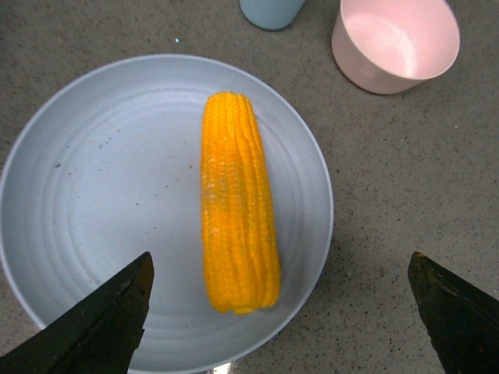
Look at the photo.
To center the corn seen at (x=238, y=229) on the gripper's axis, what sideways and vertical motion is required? Left: 0.015 m and down: 0.046 m
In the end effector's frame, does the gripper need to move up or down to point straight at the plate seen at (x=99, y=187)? Down
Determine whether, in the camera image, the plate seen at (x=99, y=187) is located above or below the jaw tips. Above
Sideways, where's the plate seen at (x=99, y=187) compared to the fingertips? Left: 0.118 m
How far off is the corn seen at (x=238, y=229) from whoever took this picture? 0.190 m
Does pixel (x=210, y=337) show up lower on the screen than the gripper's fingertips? Yes
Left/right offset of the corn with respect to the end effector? Left: 0.015 m
